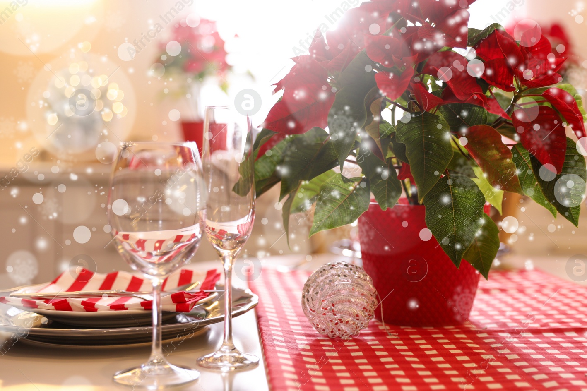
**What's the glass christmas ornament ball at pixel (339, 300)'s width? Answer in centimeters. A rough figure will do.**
7 centimeters

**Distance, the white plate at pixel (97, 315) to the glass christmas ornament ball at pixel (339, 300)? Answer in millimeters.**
219 millimeters

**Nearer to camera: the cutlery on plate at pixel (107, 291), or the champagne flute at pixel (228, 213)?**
the champagne flute

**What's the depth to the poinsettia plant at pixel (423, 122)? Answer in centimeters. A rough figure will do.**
73 centimeters

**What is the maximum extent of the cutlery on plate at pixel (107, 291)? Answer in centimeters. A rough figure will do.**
20 centimeters

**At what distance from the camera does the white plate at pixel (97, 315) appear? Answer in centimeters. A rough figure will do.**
73 centimeters

